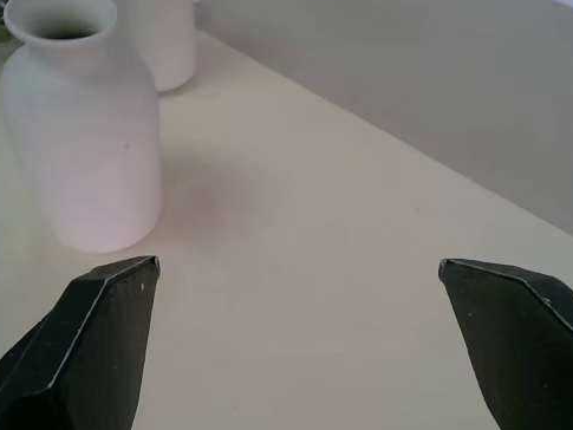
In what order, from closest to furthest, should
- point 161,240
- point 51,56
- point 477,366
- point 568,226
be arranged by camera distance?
1. point 477,366
2. point 51,56
3. point 161,240
4. point 568,226

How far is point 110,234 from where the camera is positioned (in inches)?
10.87

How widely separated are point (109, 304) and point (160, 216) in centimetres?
25.5

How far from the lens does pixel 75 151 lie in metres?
0.222

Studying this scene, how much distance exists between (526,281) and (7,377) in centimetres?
7.7

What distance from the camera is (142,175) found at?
0.261 metres

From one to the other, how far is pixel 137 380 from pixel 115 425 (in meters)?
0.015

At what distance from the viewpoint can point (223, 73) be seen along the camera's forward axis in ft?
1.410

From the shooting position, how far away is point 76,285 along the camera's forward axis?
0.238ft

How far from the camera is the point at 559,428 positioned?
6.8 centimetres

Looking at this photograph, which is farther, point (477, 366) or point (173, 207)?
point (173, 207)

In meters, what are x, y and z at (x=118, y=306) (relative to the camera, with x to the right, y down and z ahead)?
(-0.028, 0.015, 0.076)

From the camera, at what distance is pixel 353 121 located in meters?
0.431

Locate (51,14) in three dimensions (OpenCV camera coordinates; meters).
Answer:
(-0.110, -0.094, 0.213)

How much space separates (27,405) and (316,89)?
1.390 ft

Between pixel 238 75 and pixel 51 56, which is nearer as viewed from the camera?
pixel 51 56

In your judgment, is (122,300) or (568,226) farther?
(568,226)

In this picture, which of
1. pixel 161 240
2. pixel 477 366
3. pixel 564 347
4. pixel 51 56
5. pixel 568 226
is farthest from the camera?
pixel 568 226

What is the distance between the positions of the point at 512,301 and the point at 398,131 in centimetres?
37.4

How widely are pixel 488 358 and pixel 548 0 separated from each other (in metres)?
0.723

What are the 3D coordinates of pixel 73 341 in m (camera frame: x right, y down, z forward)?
(-0.029, 0.017, 0.061)

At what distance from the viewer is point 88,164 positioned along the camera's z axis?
0.753 feet

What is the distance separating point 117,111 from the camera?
8.71 inches
